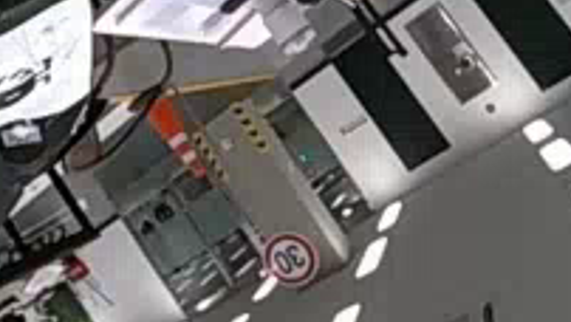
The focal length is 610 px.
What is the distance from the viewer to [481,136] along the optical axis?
9.928m

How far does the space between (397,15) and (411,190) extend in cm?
276.6

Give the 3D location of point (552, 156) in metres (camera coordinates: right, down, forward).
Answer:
(2.886, -0.045, 7.369)

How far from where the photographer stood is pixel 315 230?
839.9 cm

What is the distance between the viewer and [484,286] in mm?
4946

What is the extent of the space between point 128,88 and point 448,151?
6.470m

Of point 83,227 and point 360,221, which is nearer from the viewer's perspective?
point 83,227

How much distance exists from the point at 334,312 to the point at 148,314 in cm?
556.4

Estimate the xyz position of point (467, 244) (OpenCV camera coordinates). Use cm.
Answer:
(167.9, 79.1, 616.9)

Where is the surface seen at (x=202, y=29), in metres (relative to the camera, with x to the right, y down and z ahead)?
(-0.214, -0.334, 1.544)

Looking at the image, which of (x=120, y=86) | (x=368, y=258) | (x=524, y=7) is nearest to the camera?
(x=120, y=86)

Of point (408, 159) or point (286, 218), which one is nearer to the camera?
point (286, 218)

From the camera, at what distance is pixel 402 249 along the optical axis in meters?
7.416

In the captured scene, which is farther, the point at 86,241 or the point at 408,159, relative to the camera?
the point at 408,159

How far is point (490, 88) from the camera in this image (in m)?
9.859

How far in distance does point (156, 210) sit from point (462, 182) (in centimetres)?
551.7

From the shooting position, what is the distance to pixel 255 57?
7.289 meters

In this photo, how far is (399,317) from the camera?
5362 mm

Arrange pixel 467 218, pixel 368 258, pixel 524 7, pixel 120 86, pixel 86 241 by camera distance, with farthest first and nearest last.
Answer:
pixel 524 7
pixel 368 258
pixel 467 218
pixel 120 86
pixel 86 241

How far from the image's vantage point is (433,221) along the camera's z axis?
25.480 ft

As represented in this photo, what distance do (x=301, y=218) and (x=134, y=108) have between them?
3761 mm

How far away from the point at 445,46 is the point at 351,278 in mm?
4314

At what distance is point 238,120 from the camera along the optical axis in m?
8.463
